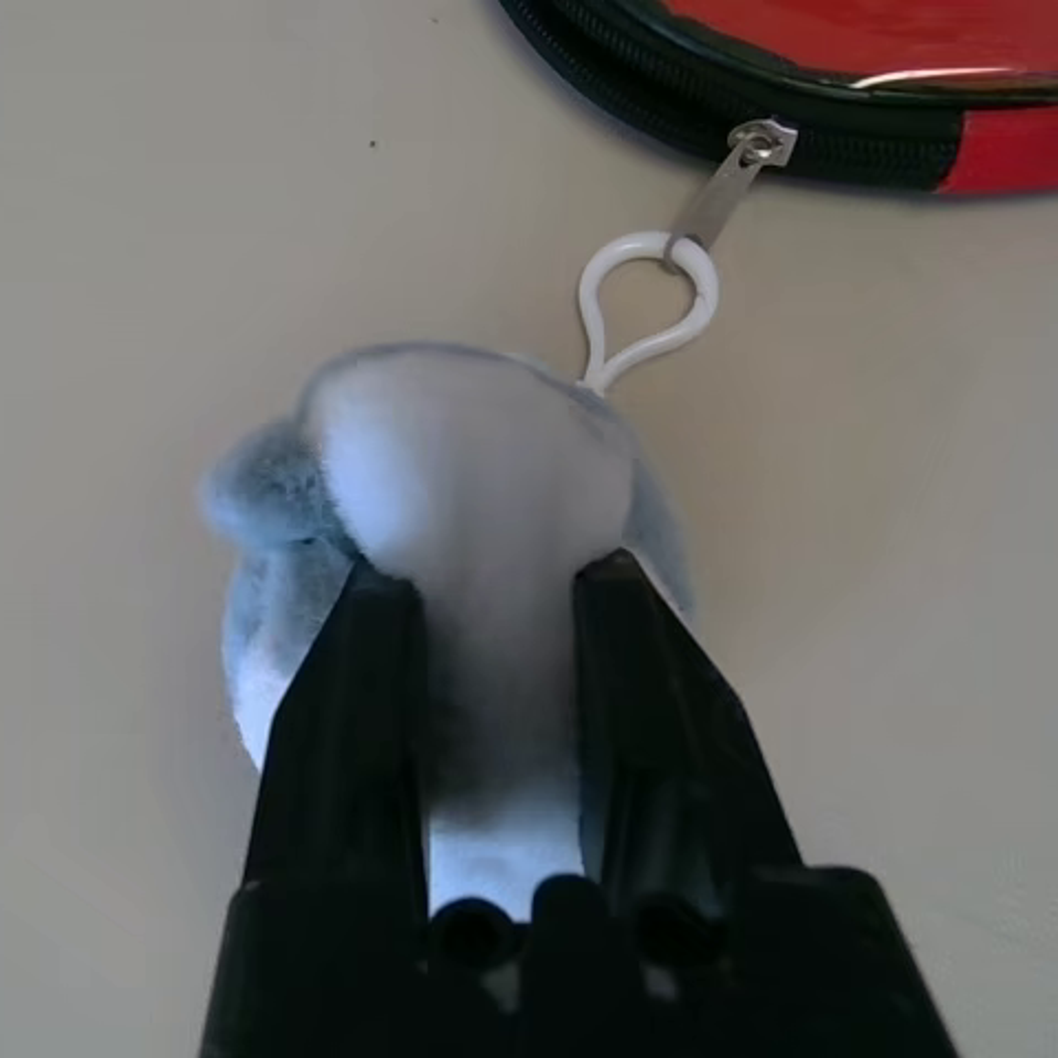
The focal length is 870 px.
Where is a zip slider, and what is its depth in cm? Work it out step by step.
Pixel: (763, 144)
Edge pixels: (666, 251), (780, 123)
Apparent size = sqrt((780 - 666)^2 + (251 - 123)^2) = 171 px
Actual size: about 3.2 cm
Distance = focal length * actual size / apparent size = 870 * 3.2 / 171 = 16.3 cm
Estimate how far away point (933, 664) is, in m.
0.148
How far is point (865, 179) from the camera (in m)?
0.168
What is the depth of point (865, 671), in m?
0.150
